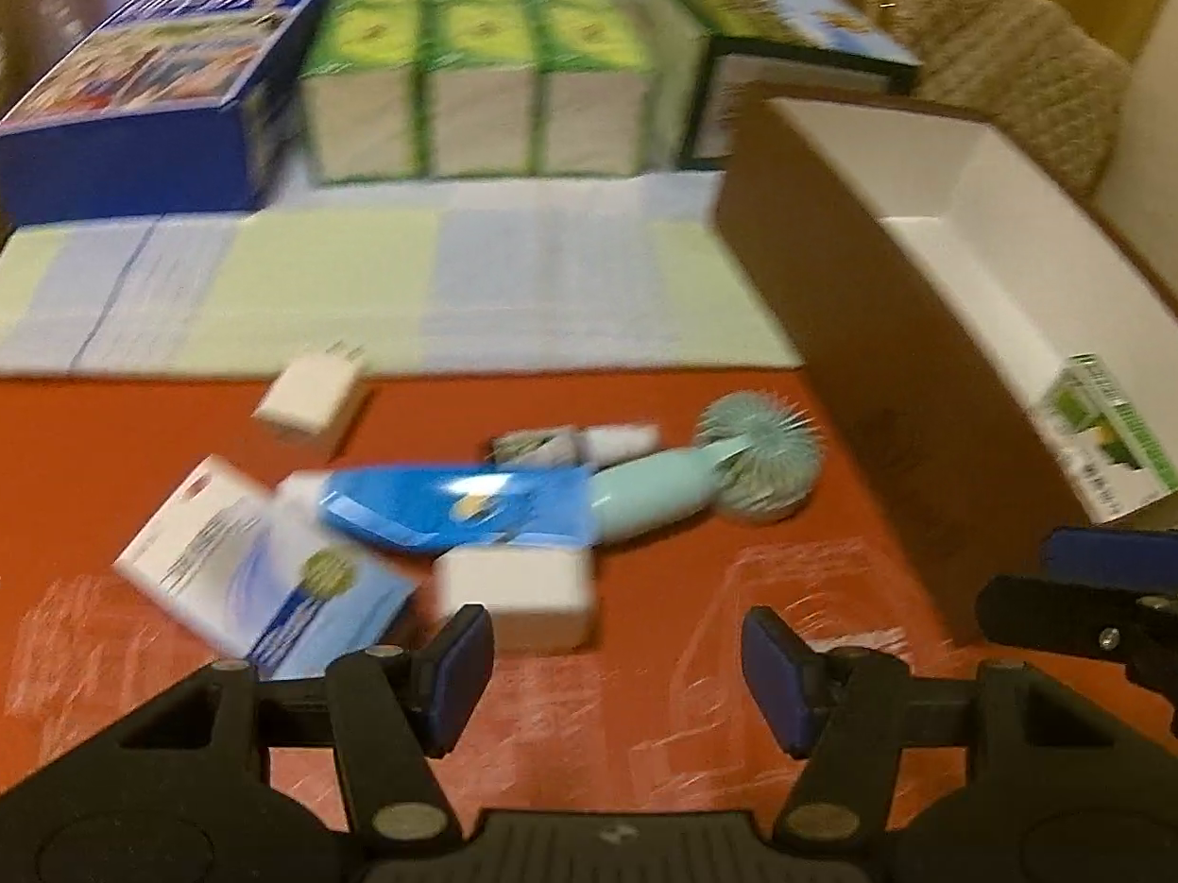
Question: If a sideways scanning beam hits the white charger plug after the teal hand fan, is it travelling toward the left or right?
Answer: left

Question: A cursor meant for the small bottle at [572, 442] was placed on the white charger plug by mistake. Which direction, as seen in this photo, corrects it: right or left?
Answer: right

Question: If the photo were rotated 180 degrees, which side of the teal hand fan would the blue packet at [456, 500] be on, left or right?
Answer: right

